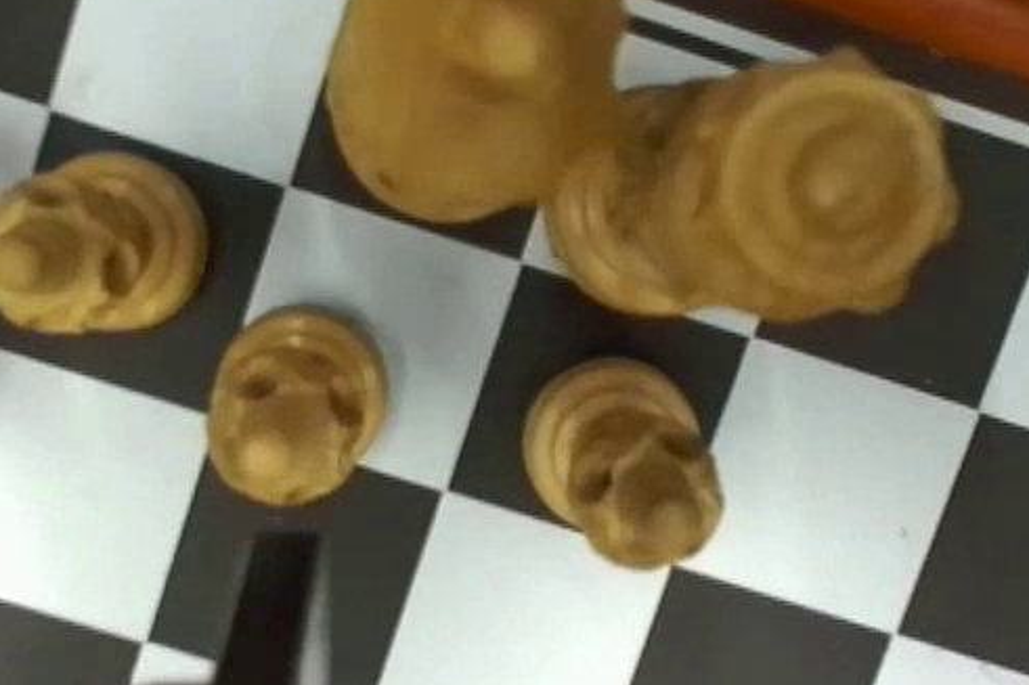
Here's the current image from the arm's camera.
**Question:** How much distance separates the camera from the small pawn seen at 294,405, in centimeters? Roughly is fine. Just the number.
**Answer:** 22

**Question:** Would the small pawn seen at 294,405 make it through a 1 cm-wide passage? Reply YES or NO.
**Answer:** NO

